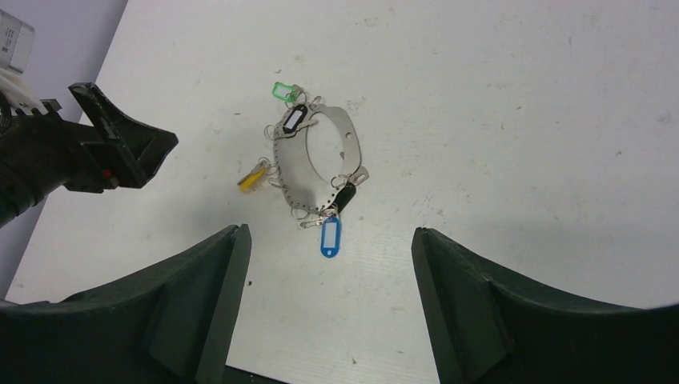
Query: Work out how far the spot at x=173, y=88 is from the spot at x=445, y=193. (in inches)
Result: 20.1
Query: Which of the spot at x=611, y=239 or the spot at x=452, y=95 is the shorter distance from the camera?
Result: spot at x=611, y=239
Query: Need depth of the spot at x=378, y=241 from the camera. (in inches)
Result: 15.7
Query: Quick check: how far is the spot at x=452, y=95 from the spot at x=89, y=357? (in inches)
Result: 17.2
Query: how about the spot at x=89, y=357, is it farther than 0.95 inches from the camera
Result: yes
